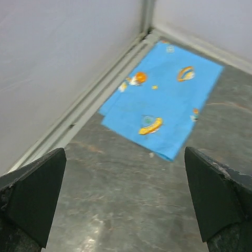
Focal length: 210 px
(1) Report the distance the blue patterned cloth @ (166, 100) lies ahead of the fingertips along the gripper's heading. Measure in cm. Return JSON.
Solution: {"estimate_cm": 24.5}
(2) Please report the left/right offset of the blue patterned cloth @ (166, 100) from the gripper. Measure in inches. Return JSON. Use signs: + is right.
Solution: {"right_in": 3.5}
